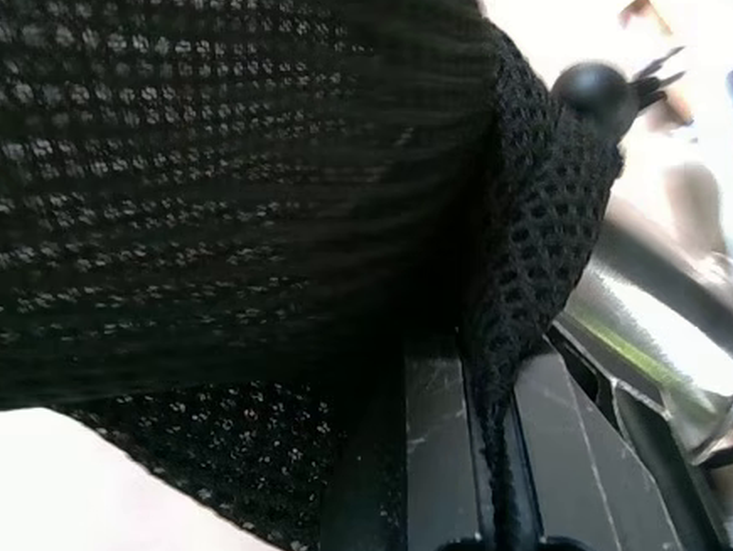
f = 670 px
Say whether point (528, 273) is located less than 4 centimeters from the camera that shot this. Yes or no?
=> no
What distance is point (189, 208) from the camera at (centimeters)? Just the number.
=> 6.3
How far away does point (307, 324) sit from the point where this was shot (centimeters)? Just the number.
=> 7.8
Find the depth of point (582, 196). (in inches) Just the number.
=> 3.4
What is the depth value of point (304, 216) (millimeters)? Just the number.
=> 69
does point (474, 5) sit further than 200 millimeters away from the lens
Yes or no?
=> no
